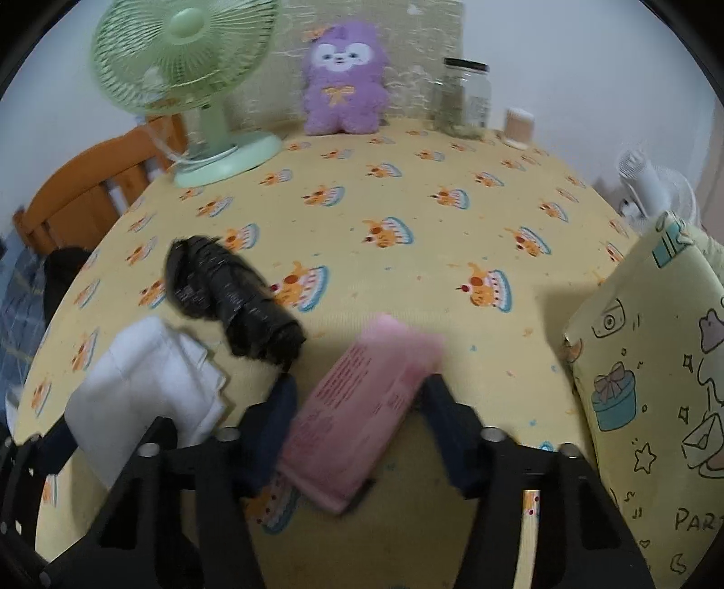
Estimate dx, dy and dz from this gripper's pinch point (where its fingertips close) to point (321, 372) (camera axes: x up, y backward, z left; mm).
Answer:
(6, -4, 20)

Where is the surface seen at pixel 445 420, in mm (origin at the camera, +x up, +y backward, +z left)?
(-36, -85, -28)

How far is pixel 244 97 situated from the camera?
39.1 cm

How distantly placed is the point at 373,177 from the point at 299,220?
0.100 m

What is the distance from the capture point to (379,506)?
0.093 metres

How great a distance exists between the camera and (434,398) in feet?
0.317

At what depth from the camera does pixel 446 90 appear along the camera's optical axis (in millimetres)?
327

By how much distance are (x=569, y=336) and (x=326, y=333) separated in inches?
5.20

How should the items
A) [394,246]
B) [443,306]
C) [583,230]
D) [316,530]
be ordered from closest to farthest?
[316,530] → [443,306] → [394,246] → [583,230]

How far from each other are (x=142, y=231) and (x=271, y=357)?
264 millimetres

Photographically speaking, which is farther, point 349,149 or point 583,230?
point 349,149

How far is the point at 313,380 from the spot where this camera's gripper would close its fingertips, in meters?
0.024

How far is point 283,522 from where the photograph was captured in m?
0.088

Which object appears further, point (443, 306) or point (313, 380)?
point (443, 306)

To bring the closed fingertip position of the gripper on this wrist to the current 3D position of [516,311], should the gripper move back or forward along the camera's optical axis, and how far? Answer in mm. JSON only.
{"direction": "forward", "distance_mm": 23}

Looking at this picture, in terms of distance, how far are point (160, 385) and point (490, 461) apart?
0.451 ft

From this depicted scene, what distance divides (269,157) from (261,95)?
0.225 metres

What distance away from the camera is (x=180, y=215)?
0.246m

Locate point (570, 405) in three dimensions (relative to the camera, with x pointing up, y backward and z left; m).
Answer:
(-0.051, -0.112, -0.112)

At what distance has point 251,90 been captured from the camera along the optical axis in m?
0.382

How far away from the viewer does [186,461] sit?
2.46 inches

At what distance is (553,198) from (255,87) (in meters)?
0.533

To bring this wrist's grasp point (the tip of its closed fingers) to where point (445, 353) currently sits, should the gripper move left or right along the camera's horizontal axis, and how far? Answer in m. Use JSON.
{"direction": "right", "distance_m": 0.043}

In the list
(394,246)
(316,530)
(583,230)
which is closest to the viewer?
(316,530)

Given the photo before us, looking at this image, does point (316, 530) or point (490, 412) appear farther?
point (490, 412)

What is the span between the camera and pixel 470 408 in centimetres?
8.8

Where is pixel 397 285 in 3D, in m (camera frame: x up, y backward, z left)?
(0.015, -0.168, -0.022)
